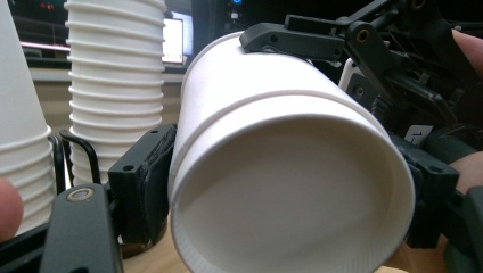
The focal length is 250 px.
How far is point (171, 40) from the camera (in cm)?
208.5
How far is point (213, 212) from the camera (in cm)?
7.1
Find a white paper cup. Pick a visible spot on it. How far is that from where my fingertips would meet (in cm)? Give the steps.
Where the fingertips would meet: pixel (262, 153), depth: about 11.4 cm
White paper cup: pixel (291, 191), depth: about 6.9 cm
Forward = object depth - fingertip depth = 6.9 - 11.4 = -4.5 cm
Right of the fingertips: about 0.4 cm
Down from the fingertips: about 0.8 cm
Total distance = sqrt(forward^2 + right^2 + down^2) = sqrt((-4.5)^2 + 0.4^2 + 0.8^2) = 4.6 cm
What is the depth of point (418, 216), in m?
0.073
